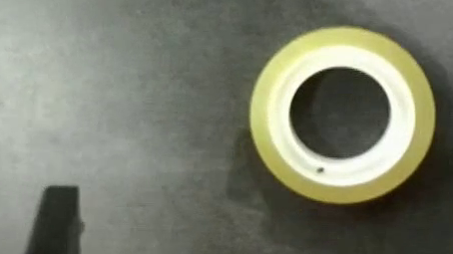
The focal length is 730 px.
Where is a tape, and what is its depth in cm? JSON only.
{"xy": [356, 178], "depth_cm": 19.1}
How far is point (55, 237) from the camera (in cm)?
13.1
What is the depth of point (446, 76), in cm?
19.2
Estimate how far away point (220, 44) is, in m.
0.207
